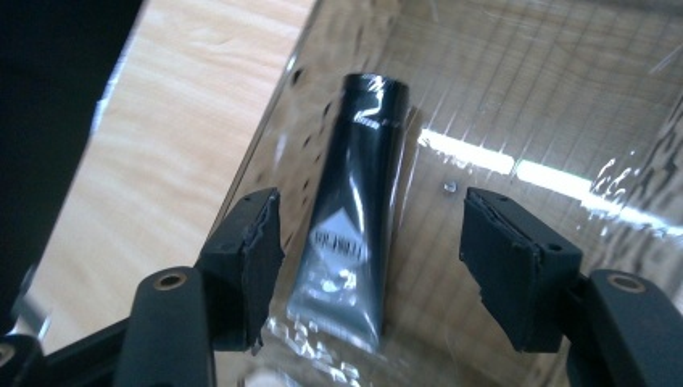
The range from the camera to the black tube seen at [355, 218] is 7.2 inches.
Of the pair the spot at [147, 157] and the spot at [438, 218], the one farther out is the spot at [147, 157].
For the spot at [445, 337] versus the spot at [155, 173], closer to the camera is the spot at [445, 337].
Of the two, the spot at [255, 83] and the spot at [26, 128], the one nearest the camera is the spot at [255, 83].
The image puts the spot at [231, 131] at a depth of 10.1 inches.
